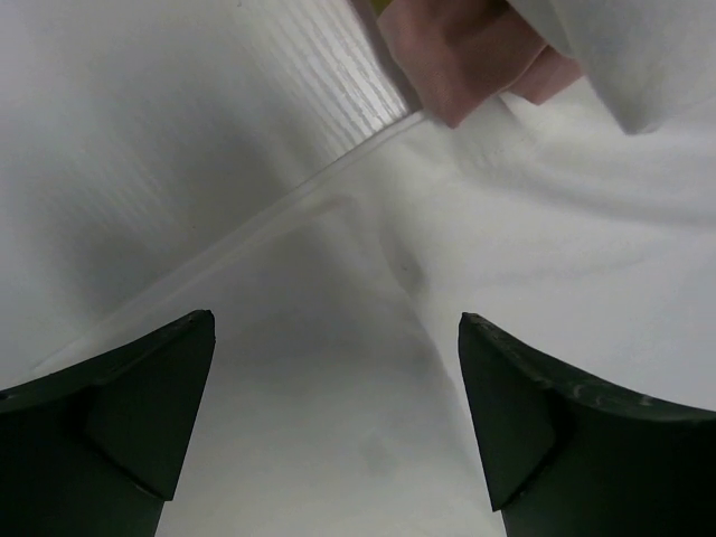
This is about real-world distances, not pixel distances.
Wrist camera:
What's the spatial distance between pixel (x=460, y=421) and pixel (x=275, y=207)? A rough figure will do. 13 cm.
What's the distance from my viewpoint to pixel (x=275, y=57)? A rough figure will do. 15 cm.
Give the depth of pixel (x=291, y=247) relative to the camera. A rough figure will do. 17 cm.
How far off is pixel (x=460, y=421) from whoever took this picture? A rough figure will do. 21 cm.
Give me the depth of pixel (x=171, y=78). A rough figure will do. 15 cm.
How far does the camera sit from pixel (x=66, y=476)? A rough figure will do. 7 cm.
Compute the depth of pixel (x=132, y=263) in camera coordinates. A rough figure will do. 17 cm.
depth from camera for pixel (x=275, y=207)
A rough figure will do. 17 cm.
